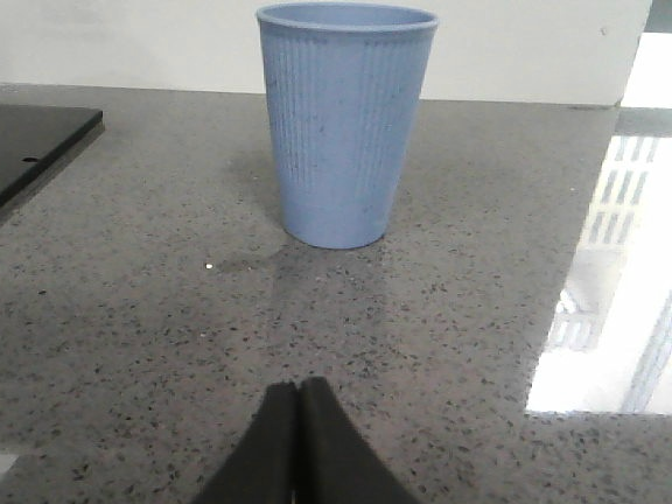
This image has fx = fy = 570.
### Please state the horizontal and vertical adjustment that aligns the gripper's axis with the light blue cup near x=342, y=123.
A) right: 1.8 cm / up: 4.3 cm B) right: 1.8 cm / down: 4.3 cm
A

### How far does the hand have to reach forward to get level with the light blue cup near x=342, y=123?
A) 8.4 cm B) 2.6 cm C) 15.1 cm D) 4.7 cm
C

